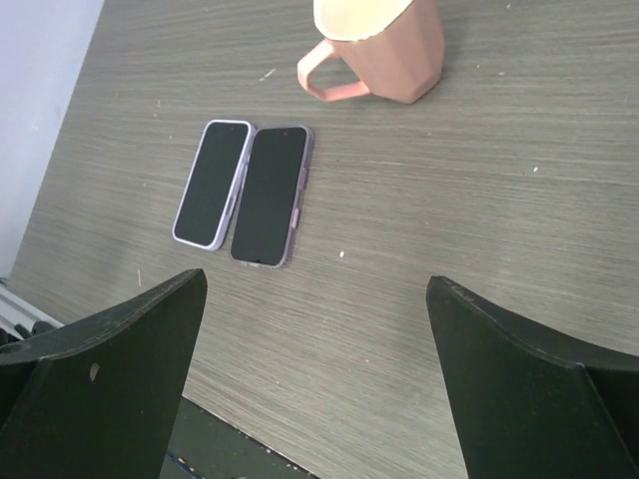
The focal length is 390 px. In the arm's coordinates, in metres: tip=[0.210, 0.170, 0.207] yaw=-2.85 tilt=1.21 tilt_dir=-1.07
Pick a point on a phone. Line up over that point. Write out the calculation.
Phone: at (214, 182)
Going straight down, the gripper lands at: (434, 319)
Gap right in the image ≈ -0.228 m
Gap up in the image ≈ 0.157 m
Image right, in the arm's axes = (cos(yaw), sin(yaw)) = (cos(-2.85), sin(-2.85)) = (-0.958, -0.287)
Image up, in the arm's axes = (-sin(yaw), cos(yaw)) = (0.287, -0.958)
Move = gap right × image right + gap up × image up = -0.228 × (-0.958, -0.287) + 0.157 × (0.287, -0.958) = (0.263, -0.085) m
New position = tip + move = (0.210, 0.170) + (0.263, -0.085) = (0.473, 0.085) m
Distance to move = √(0.263² + (-0.085)²) = 0.276 m
Lined up to begin with (within 0.02 m)? 0.276 ≥ 0.02, so no
